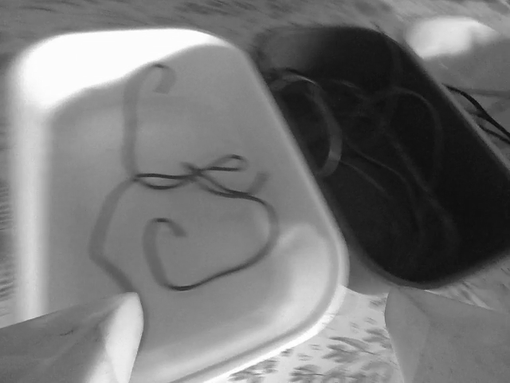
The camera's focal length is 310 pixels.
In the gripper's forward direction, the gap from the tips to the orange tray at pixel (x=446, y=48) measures 0.335 m.
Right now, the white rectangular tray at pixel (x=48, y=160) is 0.221 m from the gripper tips.
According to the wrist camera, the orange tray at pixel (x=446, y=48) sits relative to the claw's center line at 0.066 m up.
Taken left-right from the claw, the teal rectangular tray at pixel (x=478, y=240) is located 0.178 m to the right.
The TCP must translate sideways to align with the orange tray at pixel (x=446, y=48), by 0.222 m to the right.
